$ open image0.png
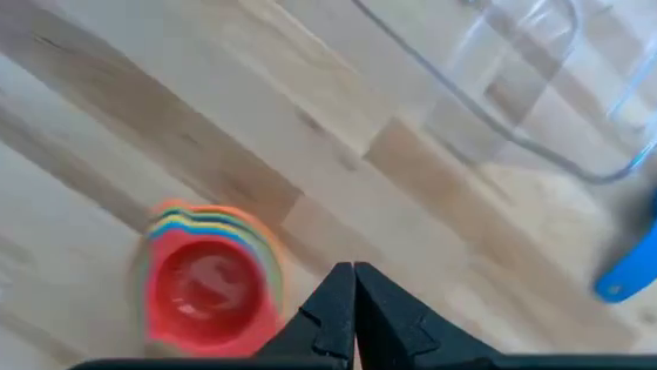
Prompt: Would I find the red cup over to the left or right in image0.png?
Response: Left.

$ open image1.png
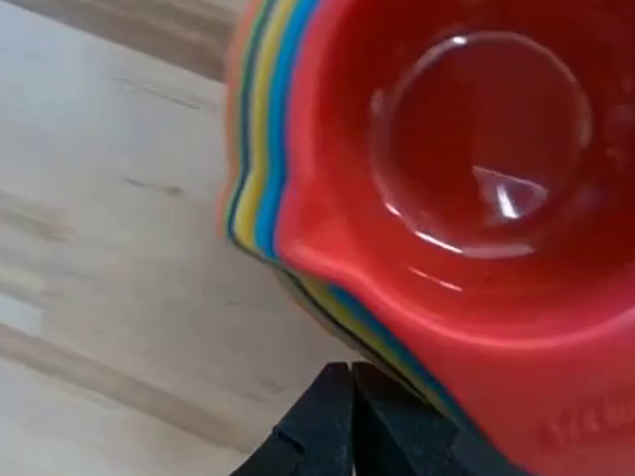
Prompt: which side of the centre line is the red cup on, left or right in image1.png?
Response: Right.

